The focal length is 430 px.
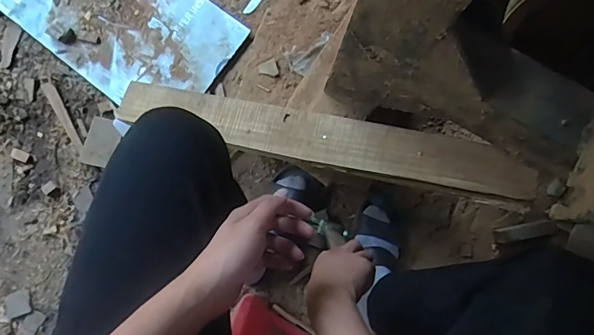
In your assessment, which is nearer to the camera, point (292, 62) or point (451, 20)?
point (451, 20)

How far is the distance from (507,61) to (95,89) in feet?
2.905

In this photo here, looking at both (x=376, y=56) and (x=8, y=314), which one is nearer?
(x=376, y=56)

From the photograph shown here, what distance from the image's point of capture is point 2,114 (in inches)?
39.30

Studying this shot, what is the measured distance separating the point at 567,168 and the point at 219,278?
49.9cm

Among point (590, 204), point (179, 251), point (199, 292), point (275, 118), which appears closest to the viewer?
point (199, 292)

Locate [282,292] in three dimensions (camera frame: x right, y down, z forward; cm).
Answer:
(-3.1, 26.8, 92.1)

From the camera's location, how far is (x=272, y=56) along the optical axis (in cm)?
99.8

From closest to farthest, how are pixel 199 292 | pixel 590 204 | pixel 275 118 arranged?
pixel 199 292 < pixel 590 204 < pixel 275 118

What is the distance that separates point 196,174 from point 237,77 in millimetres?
625

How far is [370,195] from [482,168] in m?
0.283

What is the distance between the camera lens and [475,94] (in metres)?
0.553

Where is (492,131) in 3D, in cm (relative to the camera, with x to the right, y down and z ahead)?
(28.2, -5.2, 61.7)

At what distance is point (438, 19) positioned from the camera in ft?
1.469

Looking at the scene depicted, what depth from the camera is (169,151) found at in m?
0.437

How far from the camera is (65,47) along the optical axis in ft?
3.362

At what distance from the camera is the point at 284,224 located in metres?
0.473

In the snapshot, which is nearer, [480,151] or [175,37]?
[480,151]

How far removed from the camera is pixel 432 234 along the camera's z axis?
935mm

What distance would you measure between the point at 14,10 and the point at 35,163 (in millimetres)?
380

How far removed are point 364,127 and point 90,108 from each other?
26.34 inches

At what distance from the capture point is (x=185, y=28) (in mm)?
1043

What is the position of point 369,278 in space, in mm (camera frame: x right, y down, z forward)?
(99, 150, 580)
